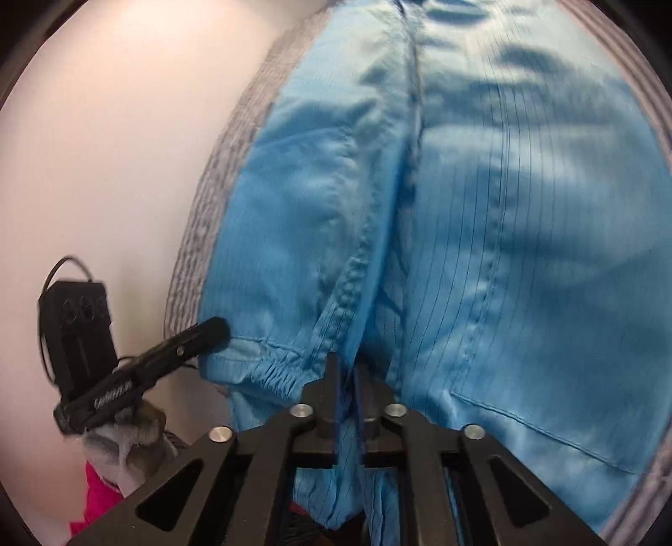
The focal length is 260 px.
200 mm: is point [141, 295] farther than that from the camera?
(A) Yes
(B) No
(A)
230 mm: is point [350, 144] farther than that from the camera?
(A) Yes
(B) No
(B)
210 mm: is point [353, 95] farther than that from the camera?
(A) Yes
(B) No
(B)
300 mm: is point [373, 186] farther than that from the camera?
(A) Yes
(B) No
(B)
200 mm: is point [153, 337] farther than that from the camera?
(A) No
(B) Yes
(B)
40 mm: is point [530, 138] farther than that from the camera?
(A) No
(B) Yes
(B)
